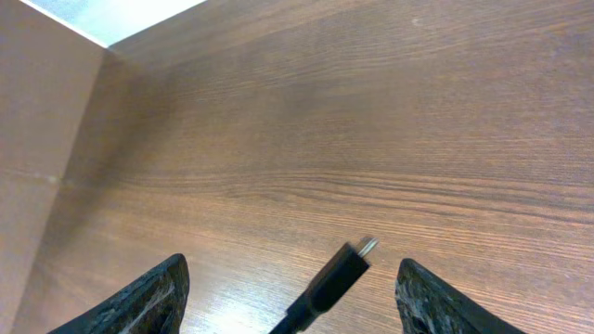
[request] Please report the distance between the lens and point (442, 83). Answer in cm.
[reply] approx. 32.1 cm
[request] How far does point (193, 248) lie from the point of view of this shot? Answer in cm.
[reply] approx. 46.1 cm
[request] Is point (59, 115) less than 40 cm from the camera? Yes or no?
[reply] no
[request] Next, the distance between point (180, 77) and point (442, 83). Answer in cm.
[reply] approx. 50.7 cm
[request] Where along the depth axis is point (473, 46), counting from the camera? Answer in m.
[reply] approx. 0.313 m
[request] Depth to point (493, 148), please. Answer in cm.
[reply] approx. 27.8 cm
